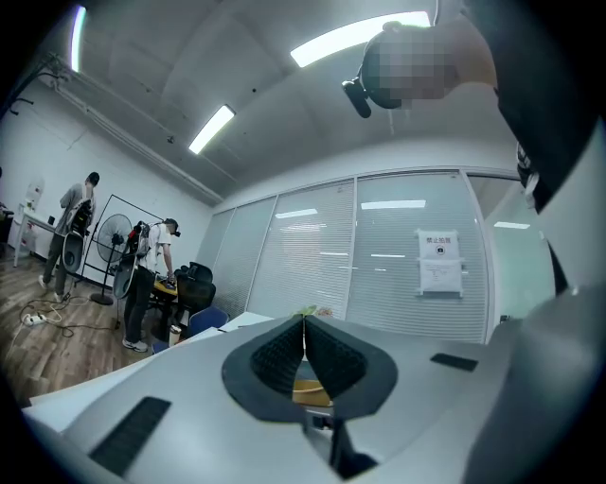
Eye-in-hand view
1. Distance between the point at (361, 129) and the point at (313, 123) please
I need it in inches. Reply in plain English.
The distance of the point at (361, 129) from the point at (313, 123) is about 32.1 inches.
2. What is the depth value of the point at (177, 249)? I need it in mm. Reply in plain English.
Seen from the camera, the point at (177, 249) lies at a depth of 2799 millimetres.
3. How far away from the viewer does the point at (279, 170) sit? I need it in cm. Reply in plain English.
In camera coordinates, the point at (279, 170) has a depth of 235.1 centimetres.
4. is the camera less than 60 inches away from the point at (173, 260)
No
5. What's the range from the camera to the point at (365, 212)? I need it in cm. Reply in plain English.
The point at (365, 212) appears at a camera distance of 128.6 centimetres.
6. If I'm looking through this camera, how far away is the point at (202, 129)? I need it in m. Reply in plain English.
Looking through the camera, the point at (202, 129) is about 1.572 metres away.
